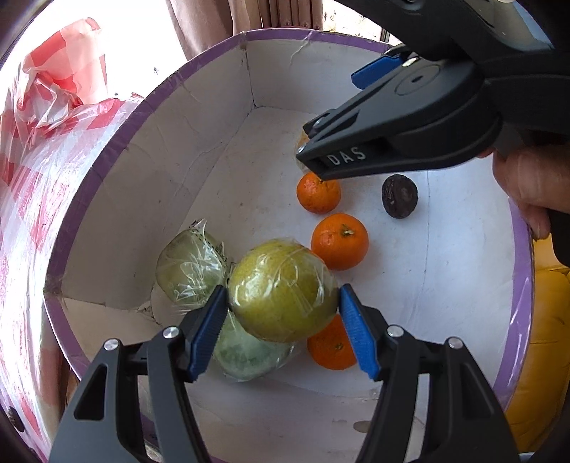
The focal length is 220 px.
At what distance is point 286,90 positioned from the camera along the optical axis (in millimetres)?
232

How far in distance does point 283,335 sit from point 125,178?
145 mm

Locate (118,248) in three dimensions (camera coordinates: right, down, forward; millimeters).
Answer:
(-122, 10, 128)

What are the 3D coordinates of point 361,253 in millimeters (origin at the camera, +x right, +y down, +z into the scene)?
(57, 14, 153)

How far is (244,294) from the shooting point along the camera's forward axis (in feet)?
0.337

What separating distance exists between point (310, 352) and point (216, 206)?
0.156 m

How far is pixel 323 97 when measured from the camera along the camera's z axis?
0.226 m

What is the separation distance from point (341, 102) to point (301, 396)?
0.989 feet

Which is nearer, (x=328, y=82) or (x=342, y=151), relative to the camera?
(x=342, y=151)

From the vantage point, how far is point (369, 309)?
8.9 cm

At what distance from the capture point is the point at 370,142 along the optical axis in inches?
2.48

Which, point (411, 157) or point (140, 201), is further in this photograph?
point (140, 201)

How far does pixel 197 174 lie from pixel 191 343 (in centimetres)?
17.9

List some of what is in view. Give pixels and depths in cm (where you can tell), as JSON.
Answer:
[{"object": "dark wrinkled fruit", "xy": [399, 196], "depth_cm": 17.2}, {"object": "red-checked plastic bag", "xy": [39, 142]}, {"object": "yellow-green wrapped fruit", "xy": [283, 290], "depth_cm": 9.8}, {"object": "paler green wrapped fruit", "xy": [245, 350], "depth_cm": 12.4}, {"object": "white box", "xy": [199, 167], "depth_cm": 20.5}]

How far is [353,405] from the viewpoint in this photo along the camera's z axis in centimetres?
12.4

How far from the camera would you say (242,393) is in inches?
4.49

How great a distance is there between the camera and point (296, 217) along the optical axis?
197 millimetres
